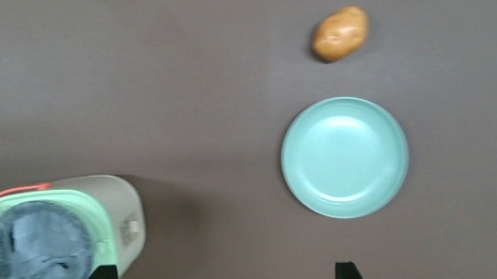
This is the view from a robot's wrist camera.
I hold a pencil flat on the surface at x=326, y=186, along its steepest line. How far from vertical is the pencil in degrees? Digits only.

88

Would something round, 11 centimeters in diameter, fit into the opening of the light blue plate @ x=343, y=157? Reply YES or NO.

YES.

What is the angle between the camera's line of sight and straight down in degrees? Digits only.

6

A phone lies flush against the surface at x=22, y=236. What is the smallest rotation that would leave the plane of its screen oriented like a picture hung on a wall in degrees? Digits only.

88

